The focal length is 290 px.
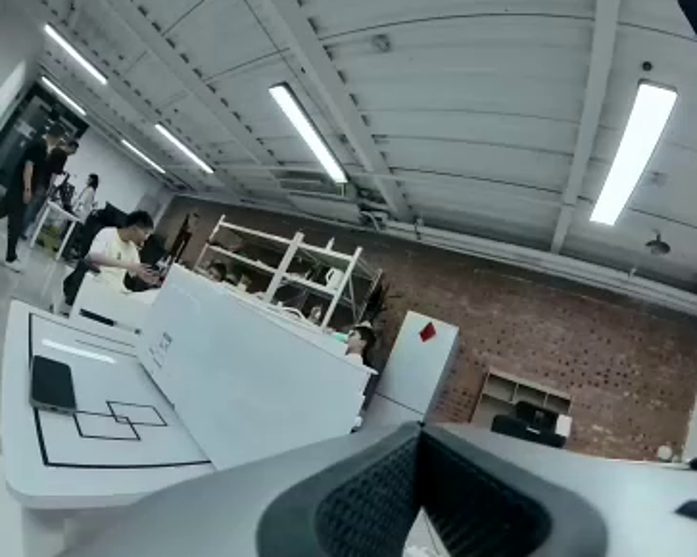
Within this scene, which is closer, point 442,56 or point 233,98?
point 442,56

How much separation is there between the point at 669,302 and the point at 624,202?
1.705m

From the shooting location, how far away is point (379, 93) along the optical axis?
6.977ft

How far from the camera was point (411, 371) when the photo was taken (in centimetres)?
245.4

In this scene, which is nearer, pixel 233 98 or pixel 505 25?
pixel 505 25

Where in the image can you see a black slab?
(54,385)

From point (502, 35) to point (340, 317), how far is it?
10.046 feet

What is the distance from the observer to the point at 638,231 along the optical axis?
179.7 cm

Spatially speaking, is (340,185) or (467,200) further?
(340,185)

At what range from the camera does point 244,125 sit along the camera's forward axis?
11.504 ft

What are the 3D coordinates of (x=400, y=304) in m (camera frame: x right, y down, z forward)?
(0.601, 0.306, 3.349)

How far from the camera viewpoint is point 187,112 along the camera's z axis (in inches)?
141.92

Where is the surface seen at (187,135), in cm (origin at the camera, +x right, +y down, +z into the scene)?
(-267.0, -226.9, 430.7)

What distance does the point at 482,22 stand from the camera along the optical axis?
47.61 inches

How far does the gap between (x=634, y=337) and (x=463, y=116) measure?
277.6 centimetres

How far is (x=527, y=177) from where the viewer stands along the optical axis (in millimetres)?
2127

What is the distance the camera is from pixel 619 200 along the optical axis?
4.435ft

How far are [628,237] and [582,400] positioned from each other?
1691mm
